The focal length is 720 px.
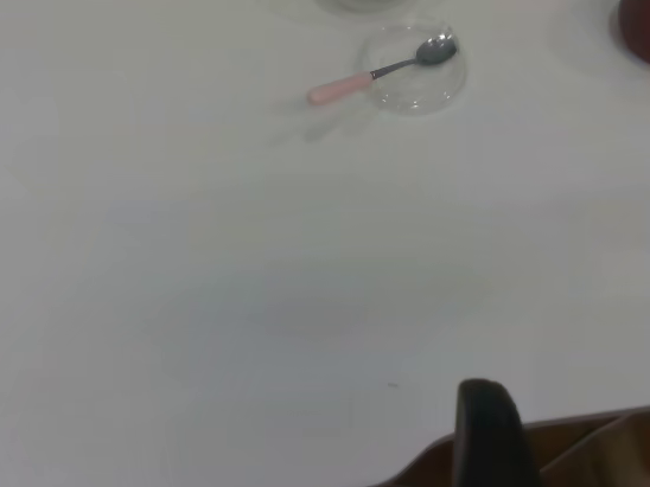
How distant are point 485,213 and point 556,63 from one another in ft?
0.490

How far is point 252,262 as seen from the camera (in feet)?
1.675

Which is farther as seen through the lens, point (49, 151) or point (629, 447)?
point (629, 447)

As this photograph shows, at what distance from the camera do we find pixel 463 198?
1.727 feet

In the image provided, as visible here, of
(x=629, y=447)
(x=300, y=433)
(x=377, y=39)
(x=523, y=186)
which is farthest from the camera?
(x=629, y=447)

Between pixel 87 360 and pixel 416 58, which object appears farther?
pixel 416 58

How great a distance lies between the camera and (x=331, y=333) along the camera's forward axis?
48.5 centimetres

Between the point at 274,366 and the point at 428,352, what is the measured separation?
0.335ft

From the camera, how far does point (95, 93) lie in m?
0.581

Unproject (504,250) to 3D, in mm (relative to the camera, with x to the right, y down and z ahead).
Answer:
(126, 5, 506)

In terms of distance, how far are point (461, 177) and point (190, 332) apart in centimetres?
22.5

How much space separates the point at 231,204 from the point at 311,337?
0.389 feet

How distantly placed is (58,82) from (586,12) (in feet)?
1.400

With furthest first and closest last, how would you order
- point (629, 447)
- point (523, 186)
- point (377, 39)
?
point (629, 447) → point (377, 39) → point (523, 186)

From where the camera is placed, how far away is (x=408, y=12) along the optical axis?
0.605 metres

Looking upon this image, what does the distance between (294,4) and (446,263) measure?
26.3 centimetres

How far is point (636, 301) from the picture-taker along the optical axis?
0.485 metres

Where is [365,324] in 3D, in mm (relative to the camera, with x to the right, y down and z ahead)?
(28, 55, 487)

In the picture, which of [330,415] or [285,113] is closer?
[330,415]

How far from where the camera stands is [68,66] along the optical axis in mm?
593

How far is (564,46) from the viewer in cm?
58.3

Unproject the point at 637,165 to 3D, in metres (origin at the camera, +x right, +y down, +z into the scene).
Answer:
(0.229, -0.057, 0.532)

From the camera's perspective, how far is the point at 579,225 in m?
0.512
